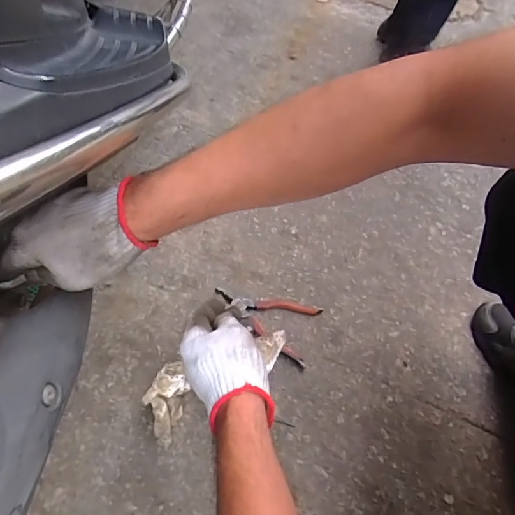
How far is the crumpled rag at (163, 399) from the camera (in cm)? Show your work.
Edge pixels: (181, 363), (153, 434)
Physical size ≈ 10.7 cm
Size in the image = √((181 − 153)² + (434 − 363)²) = 76 px
Focal length ≈ 410 px
Distance from the camera = focal length × physical size ÷ size in the image = 410 × 10.7 ÷ 76 = 57.7 cm
